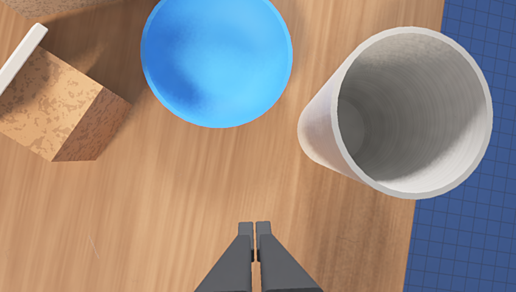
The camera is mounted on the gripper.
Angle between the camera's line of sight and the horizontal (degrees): 83
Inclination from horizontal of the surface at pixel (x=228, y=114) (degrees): 47
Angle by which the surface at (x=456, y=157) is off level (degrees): 84
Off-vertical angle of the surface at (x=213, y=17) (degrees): 70
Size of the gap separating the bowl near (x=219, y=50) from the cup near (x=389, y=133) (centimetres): 2.1
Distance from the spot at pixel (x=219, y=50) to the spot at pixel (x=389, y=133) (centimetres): 14.0
